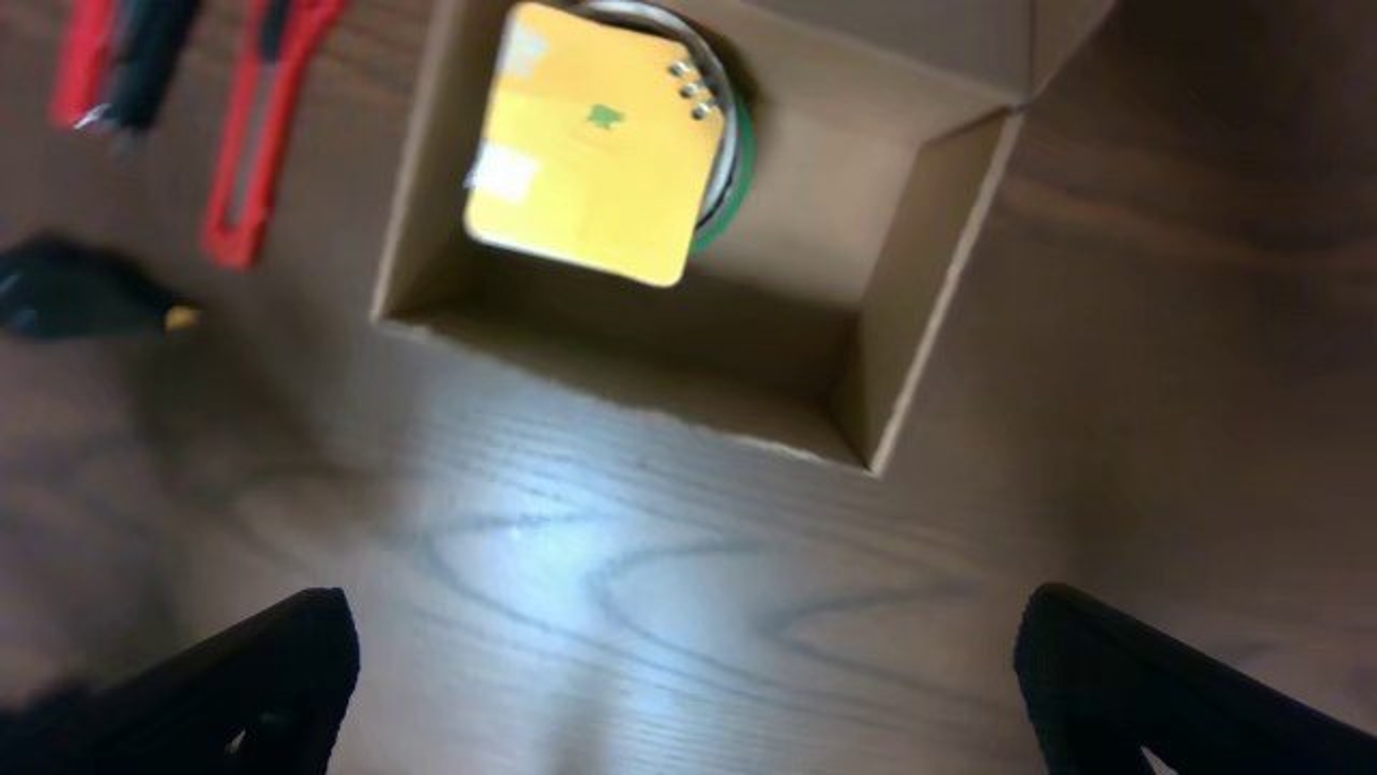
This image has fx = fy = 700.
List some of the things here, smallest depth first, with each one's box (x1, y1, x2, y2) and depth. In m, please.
yellow square card: [465, 2, 723, 286]; 0.241 m
cardboard box: [374, 0, 1106, 474]; 0.303 m
red utility knife: [202, 0, 344, 269]; 0.315 m

